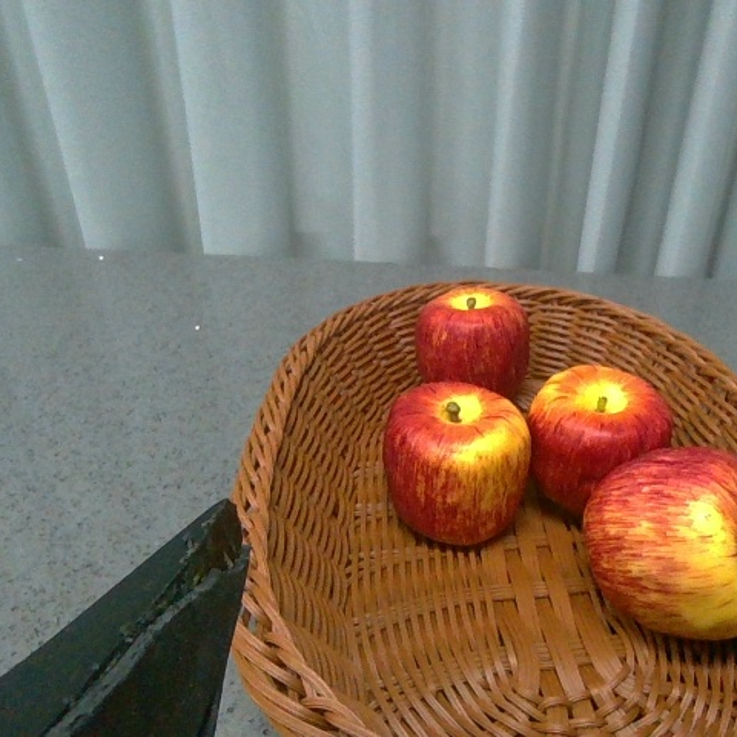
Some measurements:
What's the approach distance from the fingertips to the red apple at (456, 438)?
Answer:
about 13.8 cm
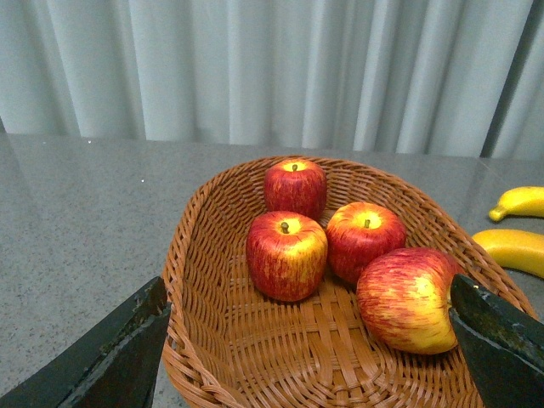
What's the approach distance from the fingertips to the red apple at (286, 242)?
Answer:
about 13.7 cm
